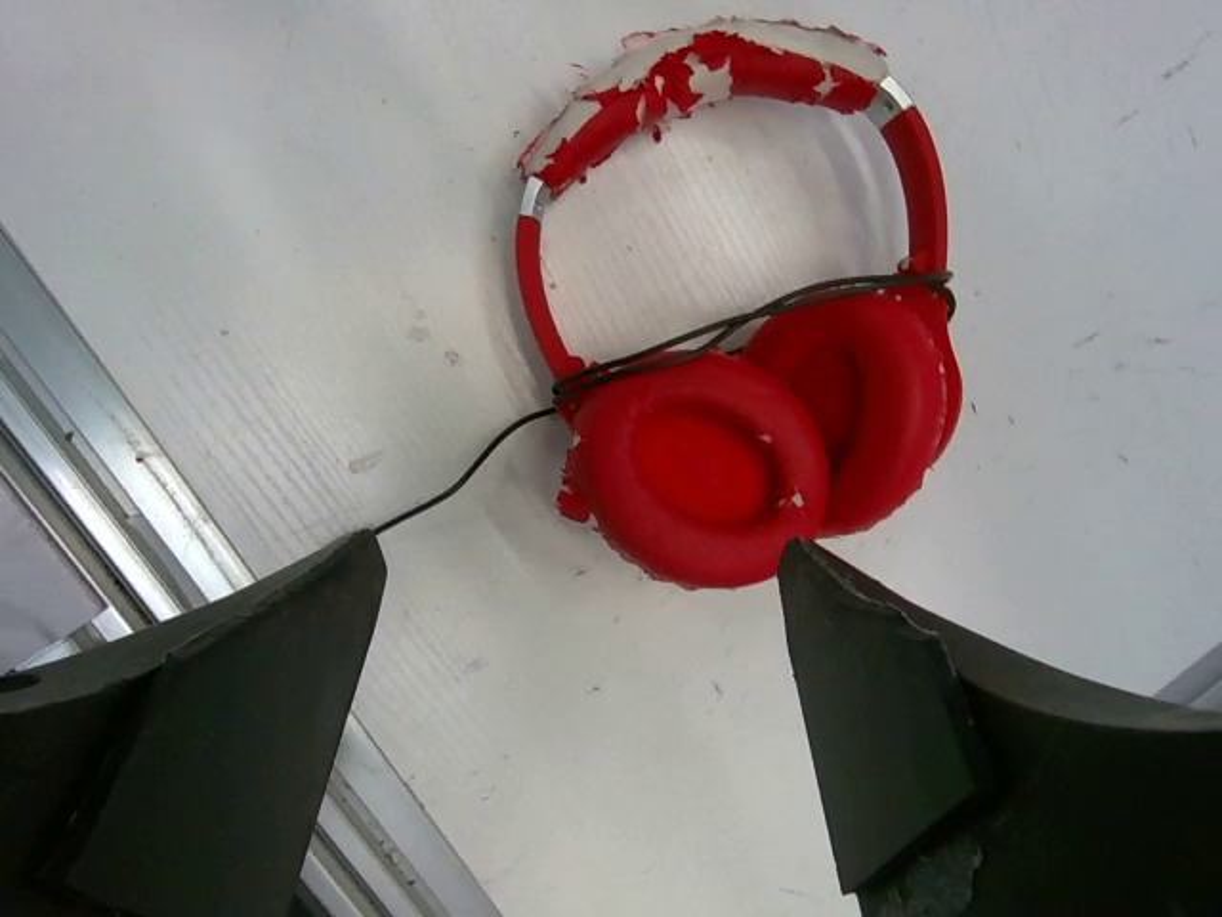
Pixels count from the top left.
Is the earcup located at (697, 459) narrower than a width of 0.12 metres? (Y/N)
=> Y
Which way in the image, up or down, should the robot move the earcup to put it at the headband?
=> up
